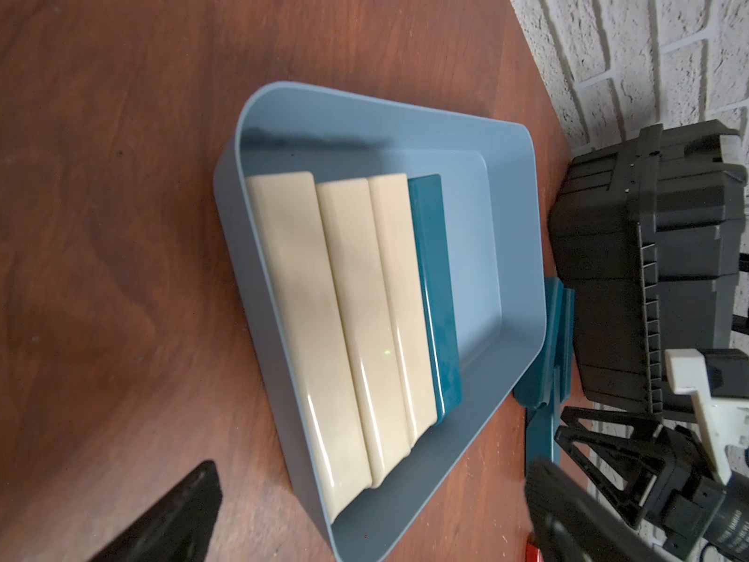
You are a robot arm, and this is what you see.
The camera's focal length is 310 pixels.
Moving straight along its axis, the tool tip reaches the level of the storage box located at (469, 220) after 8 inches.
Judging by the wrist camera, the tool tip reaches alignment with the storage box located at (469, 220) by moving up.
I need to move sideways to line up with the big black toolbox located at (638, 268), and the move is 13 inches to the right.
The big black toolbox located at (638, 268) has a depth from the camera of 15 inches.
Centering the tool tip on the storage box located at (469, 220) calls for a sideways translation of 3 inches to the right.
